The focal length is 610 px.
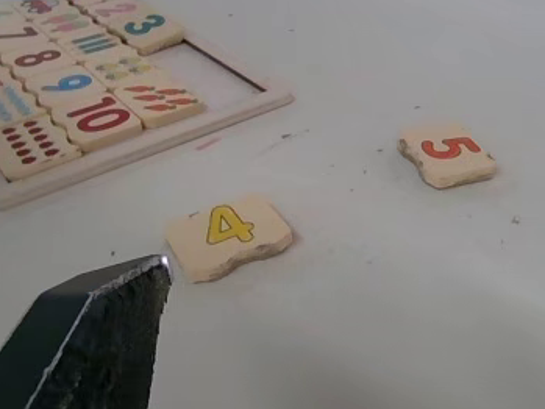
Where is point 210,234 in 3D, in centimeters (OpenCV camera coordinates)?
(-2.0, 1.0, 19.7)

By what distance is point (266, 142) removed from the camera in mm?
246

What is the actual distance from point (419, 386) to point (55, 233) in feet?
0.422

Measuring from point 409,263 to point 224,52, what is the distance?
0.560 ft

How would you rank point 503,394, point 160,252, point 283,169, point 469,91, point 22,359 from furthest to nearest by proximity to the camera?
point 469,91
point 283,169
point 160,252
point 503,394
point 22,359

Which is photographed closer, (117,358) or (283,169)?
(117,358)

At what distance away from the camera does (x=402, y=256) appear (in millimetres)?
188

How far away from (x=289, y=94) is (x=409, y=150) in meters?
0.069

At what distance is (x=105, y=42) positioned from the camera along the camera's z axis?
32.1 cm

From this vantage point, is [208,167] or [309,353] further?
[208,167]

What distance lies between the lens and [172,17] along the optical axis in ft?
1.159

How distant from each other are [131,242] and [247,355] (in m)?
0.063

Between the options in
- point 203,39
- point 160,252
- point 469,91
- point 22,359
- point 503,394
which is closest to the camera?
point 22,359

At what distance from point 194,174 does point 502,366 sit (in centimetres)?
13.0

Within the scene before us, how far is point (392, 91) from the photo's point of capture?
27.5cm

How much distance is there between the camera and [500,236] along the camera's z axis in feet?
0.633

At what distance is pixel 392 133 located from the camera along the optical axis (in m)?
0.247

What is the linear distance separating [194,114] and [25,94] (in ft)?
0.250

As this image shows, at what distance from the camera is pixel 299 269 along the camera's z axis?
187 mm

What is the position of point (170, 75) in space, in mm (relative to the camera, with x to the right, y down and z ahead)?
(-47, -60, 294)

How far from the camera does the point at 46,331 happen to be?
69 mm

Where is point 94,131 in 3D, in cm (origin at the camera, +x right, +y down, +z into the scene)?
(-7.0, -2.8, 24.9)

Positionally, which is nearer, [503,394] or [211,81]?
[503,394]
